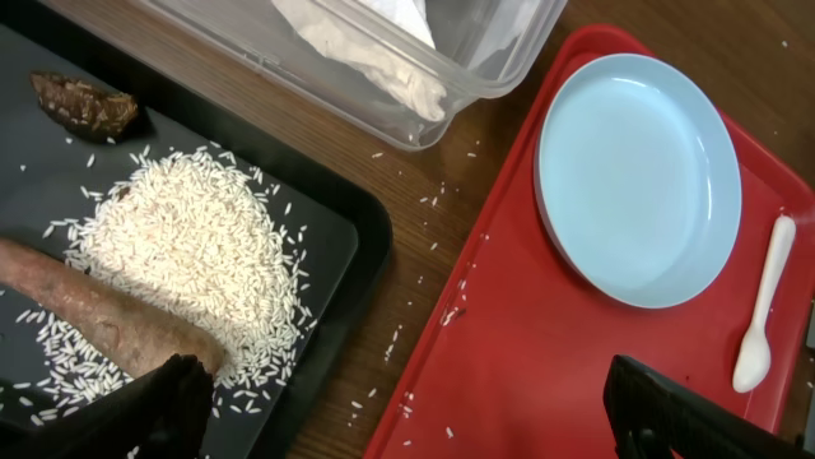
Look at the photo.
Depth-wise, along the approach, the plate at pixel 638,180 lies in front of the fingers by 9.0 inches.
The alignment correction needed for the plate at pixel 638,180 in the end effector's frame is 7.0 inches to the right and 1.2 inches down.
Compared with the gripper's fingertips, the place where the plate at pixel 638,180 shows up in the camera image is higher.
